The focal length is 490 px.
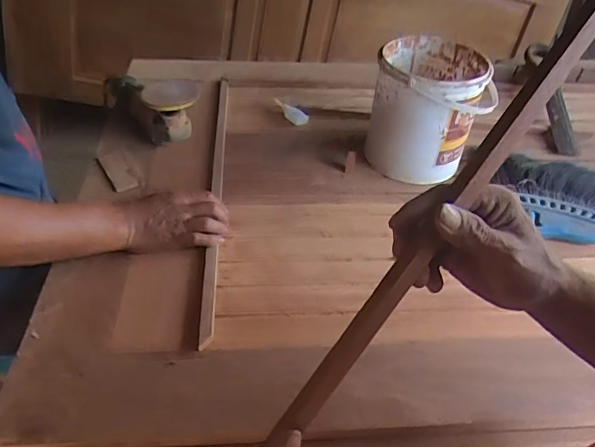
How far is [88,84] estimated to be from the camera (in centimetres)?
199.6

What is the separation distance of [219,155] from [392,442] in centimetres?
61.2

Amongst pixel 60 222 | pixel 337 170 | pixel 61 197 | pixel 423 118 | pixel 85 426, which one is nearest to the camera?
pixel 85 426

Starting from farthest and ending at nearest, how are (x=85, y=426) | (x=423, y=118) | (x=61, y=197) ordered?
(x=61, y=197)
(x=423, y=118)
(x=85, y=426)

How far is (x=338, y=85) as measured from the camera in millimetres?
1071

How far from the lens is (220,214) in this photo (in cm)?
71.6

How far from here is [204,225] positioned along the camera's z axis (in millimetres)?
692

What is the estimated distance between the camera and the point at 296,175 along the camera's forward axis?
85.0cm

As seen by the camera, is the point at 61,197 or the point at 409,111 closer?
the point at 409,111

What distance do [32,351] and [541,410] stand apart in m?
0.592

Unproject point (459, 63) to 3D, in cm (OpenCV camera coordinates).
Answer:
(28.2, -28.0, 85.1)

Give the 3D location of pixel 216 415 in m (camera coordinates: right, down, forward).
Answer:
(-0.088, 0.209, 0.531)

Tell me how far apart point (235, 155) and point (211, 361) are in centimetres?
41.5

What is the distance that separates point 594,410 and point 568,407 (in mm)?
34

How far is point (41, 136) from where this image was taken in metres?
2.122

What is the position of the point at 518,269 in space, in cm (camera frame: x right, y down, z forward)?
(15.5, 3.2, 34.4)

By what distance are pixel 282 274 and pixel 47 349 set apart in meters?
0.305

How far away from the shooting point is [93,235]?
0.637 meters

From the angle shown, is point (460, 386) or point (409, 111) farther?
point (409, 111)

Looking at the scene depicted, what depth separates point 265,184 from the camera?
0.822 metres

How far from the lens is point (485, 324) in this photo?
25.17 inches

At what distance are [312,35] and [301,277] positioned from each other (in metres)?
1.336
